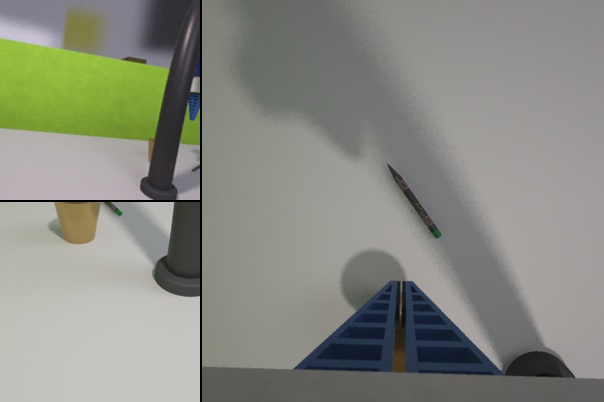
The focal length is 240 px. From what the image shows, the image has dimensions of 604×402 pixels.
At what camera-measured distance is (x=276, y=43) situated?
32.1 cm

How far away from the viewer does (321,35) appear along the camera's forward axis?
0.319m

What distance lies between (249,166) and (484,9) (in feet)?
1.231

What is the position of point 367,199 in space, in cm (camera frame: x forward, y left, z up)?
(32.3, 4.8, 0.2)

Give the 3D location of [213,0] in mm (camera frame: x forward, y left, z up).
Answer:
(321, 252, 266)

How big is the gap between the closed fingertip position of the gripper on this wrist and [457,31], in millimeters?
330

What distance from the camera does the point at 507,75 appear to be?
31.6 centimetres

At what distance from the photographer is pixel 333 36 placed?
1.047ft

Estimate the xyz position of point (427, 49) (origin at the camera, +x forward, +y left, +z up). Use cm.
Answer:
(31.7, -3.2, 20.0)

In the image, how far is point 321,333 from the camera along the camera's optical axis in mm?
328

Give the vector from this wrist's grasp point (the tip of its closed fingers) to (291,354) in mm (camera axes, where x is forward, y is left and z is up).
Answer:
(177, 152, -154)

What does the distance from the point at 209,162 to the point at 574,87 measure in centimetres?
49.5

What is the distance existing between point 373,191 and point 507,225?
7.23 inches

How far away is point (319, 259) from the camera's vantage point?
0.326m

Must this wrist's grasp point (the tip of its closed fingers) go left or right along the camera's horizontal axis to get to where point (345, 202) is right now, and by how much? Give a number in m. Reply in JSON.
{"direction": "left", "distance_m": 0.077}

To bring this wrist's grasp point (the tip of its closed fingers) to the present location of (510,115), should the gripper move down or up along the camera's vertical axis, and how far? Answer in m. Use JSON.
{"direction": "up", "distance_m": 0.168}

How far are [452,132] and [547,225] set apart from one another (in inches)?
6.96

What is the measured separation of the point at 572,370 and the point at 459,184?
0.292 metres

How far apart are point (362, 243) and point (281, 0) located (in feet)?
1.111

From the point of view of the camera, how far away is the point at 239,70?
32.2 cm

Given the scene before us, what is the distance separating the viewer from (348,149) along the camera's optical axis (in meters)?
0.322

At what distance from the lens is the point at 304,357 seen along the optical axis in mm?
329
